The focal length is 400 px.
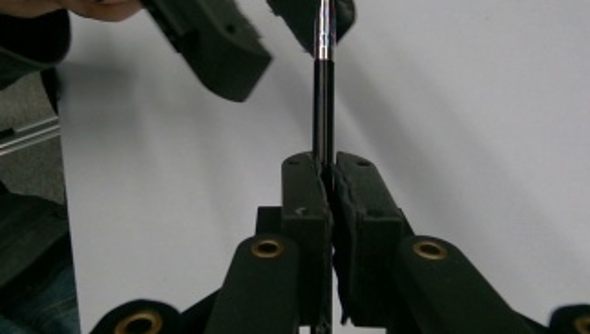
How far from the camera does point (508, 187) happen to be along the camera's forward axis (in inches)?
8.31

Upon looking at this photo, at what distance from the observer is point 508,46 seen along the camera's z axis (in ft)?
0.866

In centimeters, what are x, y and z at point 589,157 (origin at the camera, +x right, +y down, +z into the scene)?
(15.7, -0.5, 21.5)

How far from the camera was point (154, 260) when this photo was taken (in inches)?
8.34

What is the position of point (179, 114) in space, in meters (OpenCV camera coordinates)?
(-0.078, -0.036, 0.265)

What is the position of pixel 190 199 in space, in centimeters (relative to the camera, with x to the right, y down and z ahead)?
(-6.0, 1.9, 22.9)

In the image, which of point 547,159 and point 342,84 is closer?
point 547,159

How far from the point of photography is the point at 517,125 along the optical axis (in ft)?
0.757

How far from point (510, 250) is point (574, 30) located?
0.171 metres

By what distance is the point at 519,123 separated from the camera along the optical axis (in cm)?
23.2

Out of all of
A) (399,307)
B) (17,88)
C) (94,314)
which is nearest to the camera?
(399,307)

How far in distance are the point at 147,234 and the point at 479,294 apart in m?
0.196

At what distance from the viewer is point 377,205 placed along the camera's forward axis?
0.079 m

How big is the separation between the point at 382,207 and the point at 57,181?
1101 mm

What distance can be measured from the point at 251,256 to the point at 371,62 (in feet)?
0.746

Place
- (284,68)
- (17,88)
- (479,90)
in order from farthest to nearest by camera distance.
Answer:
1. (17,88)
2. (284,68)
3. (479,90)

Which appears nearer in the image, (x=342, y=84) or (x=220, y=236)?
(x=220, y=236)

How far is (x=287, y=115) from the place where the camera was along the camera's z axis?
0.254 m

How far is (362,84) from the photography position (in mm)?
260

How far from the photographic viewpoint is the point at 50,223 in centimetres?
29.0

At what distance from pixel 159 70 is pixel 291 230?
0.827 ft

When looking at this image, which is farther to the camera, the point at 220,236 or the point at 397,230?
the point at 220,236

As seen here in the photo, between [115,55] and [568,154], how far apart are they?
1.025 feet
